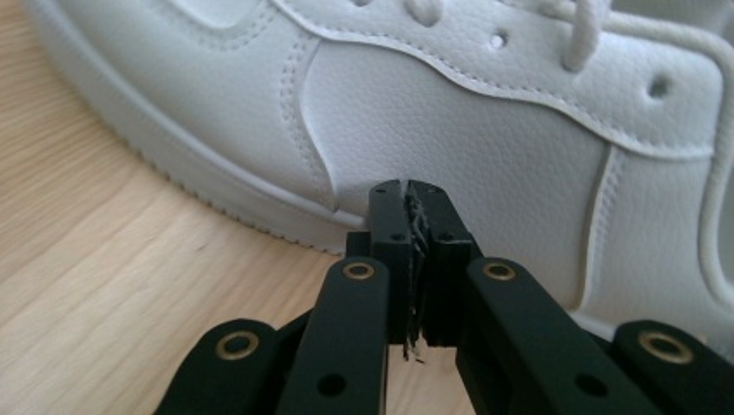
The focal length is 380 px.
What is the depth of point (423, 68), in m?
0.101
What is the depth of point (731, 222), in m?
0.107
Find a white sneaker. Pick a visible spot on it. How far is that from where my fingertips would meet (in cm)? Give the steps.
Where the fingertips would meet: pixel (400, 214), depth ≈ 11.2 cm
White sneaker: pixel (291, 101), depth ≈ 11.8 cm
Ahead = object depth − fingertip depth = 11.8 − 11.2 = 0.6 cm
Right of the fingertips ≈ -3.3 cm
Down from the fingertips ≈ -3.5 cm
Total distance = √(ahead² + right² + down²) = √(0.6² + (-3.3)² + (-3.5)²) = 4.8 cm
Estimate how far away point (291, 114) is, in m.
0.118
